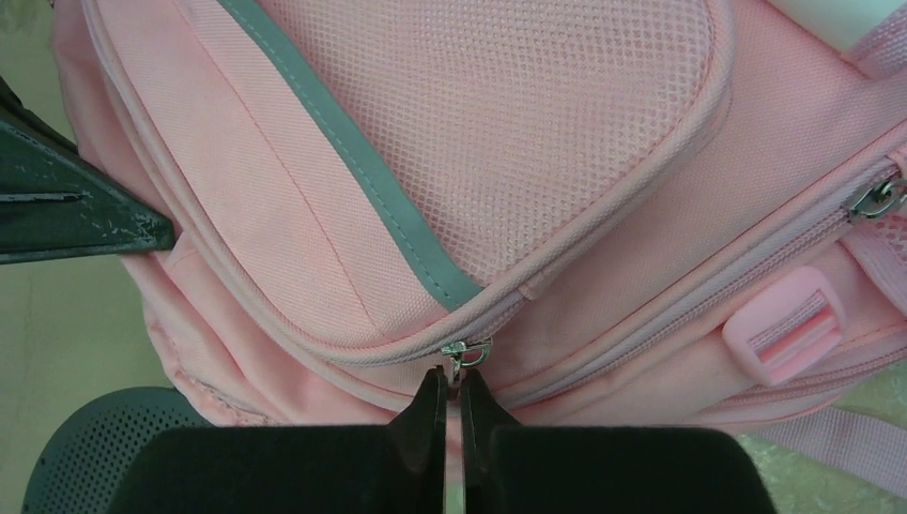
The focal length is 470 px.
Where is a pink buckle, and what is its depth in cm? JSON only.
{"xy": [782, 332], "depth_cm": 12.0}
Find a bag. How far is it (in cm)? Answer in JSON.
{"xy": [568, 192], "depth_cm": 10.4}
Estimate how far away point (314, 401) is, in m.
0.177
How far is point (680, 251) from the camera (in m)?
0.118
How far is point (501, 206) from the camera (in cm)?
10.9
